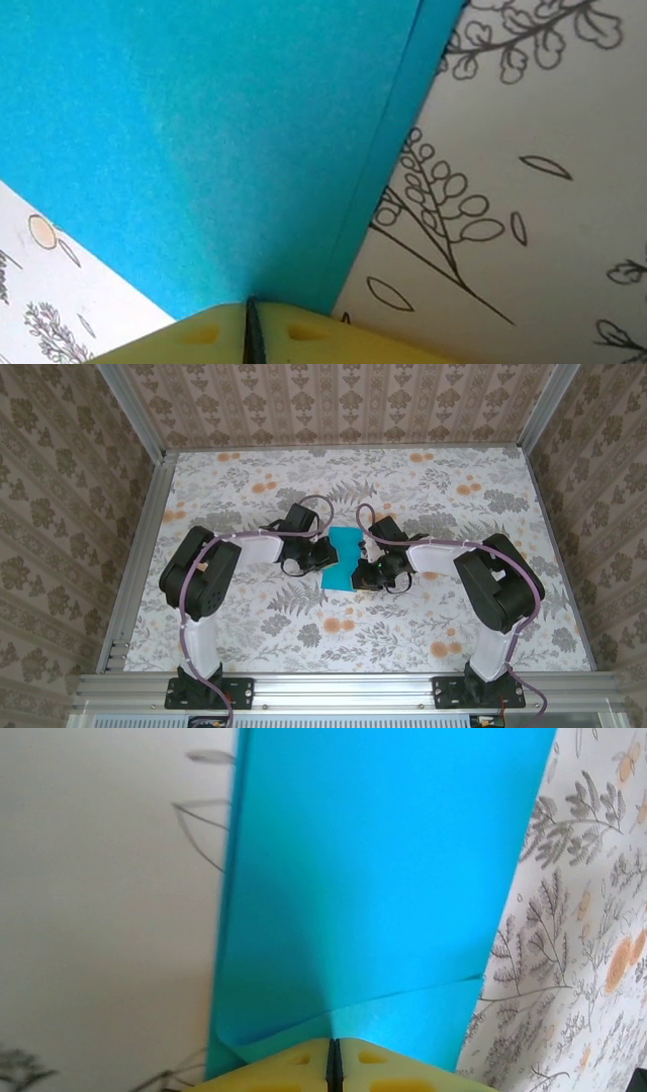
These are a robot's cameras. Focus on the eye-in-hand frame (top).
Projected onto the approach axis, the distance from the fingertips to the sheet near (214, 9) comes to 0.7 cm.
